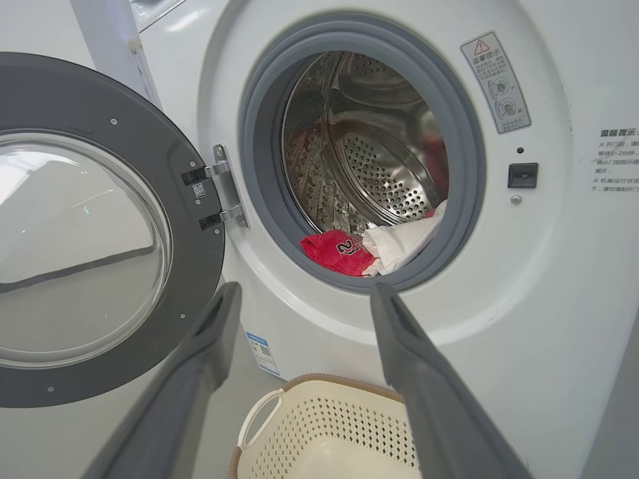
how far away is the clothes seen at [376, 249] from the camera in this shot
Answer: It's 47.2 cm away.
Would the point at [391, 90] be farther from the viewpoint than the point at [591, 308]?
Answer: Yes.
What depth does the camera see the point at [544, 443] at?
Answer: Around 36.6 cm.
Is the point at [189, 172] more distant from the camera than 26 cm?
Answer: Yes.
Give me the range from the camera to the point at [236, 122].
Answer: Somewhere near 43.7 cm.
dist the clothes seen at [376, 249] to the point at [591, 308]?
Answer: Around 24.4 cm, point to point.
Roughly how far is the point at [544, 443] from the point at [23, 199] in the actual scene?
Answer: Roughly 64.4 cm in a straight line.
